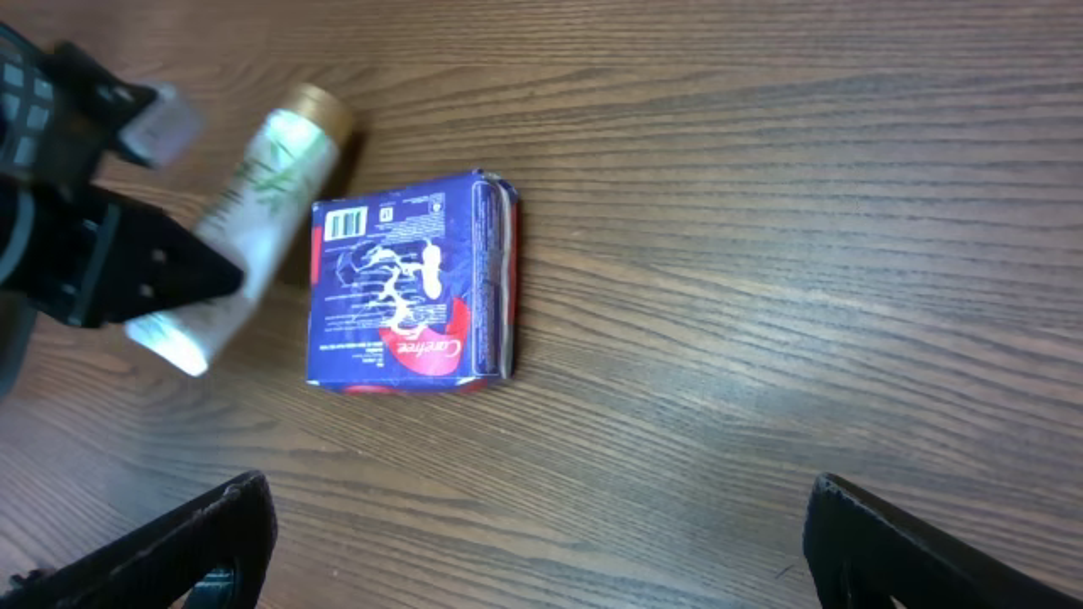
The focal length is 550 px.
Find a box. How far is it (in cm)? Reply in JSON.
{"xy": [412, 318], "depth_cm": 30.6}
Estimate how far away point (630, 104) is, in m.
0.339
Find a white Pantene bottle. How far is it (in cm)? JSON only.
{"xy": [249, 225], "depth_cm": 35.8}
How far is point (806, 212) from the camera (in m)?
0.291
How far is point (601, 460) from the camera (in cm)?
31.3
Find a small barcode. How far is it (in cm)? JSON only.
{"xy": [344, 222], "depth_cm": 33.6}
